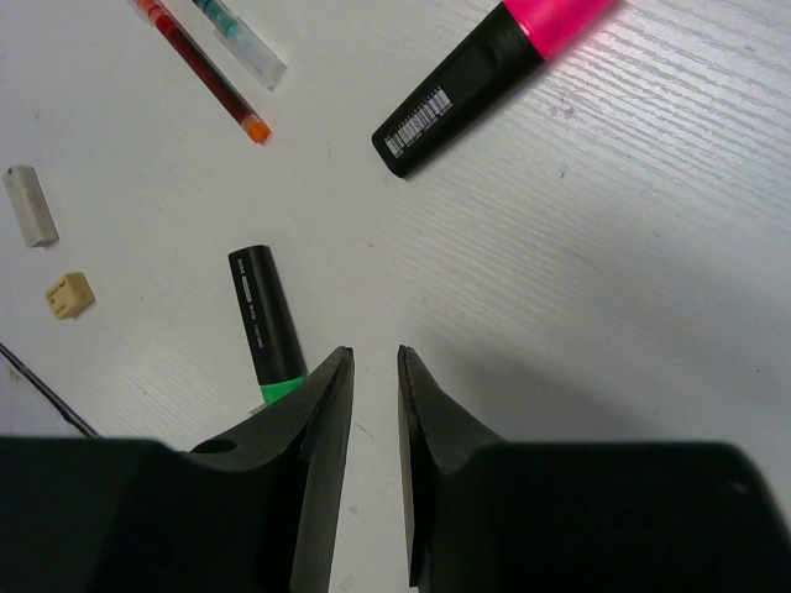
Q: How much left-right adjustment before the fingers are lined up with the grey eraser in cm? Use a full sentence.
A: The lateral move that lines the hand up with the grey eraser is 25.6 cm left.
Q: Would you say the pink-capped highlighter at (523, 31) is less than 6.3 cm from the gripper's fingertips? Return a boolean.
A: False
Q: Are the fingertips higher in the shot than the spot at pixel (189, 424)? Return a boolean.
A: True.
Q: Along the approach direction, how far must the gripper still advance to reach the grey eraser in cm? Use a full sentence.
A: Depth-wise, along the approach, the grey eraser lies in front of the fingers by 19.4 cm.
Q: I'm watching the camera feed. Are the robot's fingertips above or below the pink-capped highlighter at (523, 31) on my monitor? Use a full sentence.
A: The robot's fingertips appear below the pink-capped highlighter at (523, 31) in the picture.
